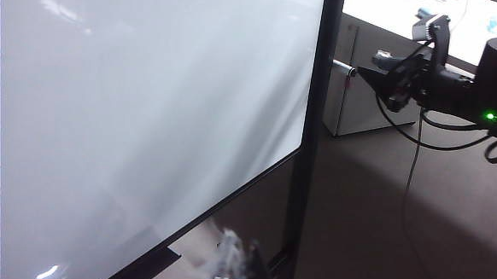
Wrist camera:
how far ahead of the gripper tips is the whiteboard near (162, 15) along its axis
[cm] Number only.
32.9
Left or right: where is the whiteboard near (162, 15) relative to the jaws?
left
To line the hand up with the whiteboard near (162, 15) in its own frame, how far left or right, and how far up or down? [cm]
left 11.6, then down 3.8
